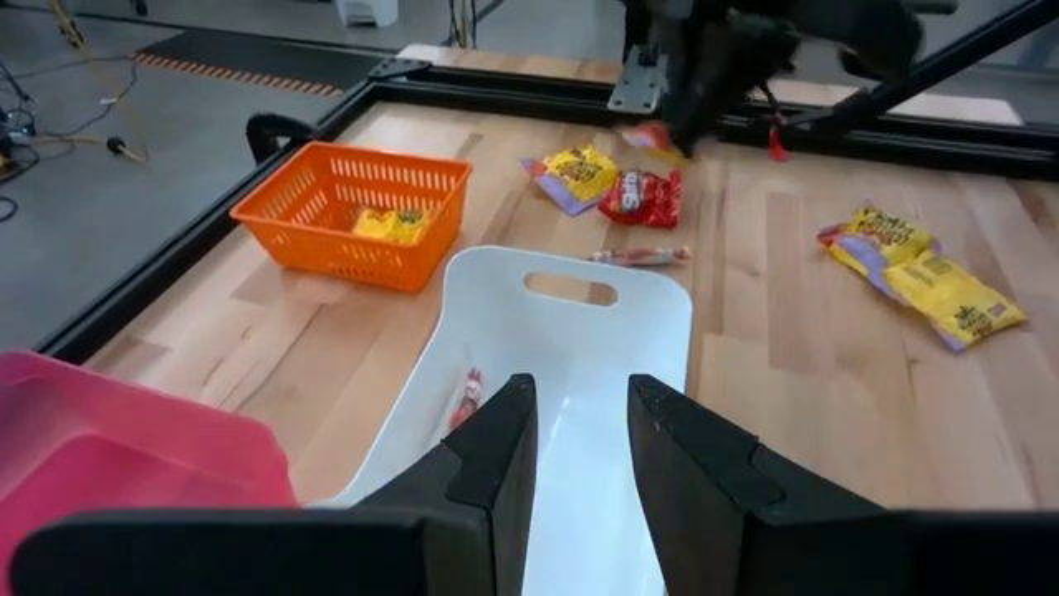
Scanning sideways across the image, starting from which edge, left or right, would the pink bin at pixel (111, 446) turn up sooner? Left
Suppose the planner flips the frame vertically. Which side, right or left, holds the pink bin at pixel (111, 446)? Left
